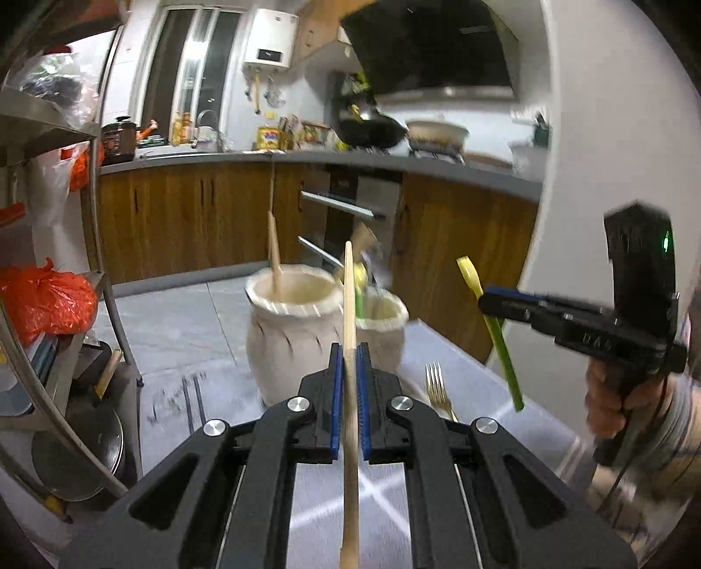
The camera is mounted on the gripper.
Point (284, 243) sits 149 cm from the camera.
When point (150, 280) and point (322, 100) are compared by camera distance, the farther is point (322, 100).
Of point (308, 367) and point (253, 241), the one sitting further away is point (253, 241).
